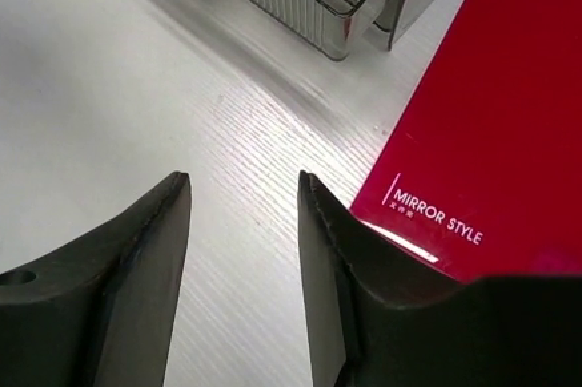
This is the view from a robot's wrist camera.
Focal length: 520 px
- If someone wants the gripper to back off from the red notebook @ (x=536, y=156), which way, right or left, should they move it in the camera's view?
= left
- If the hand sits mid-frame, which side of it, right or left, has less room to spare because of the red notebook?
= right
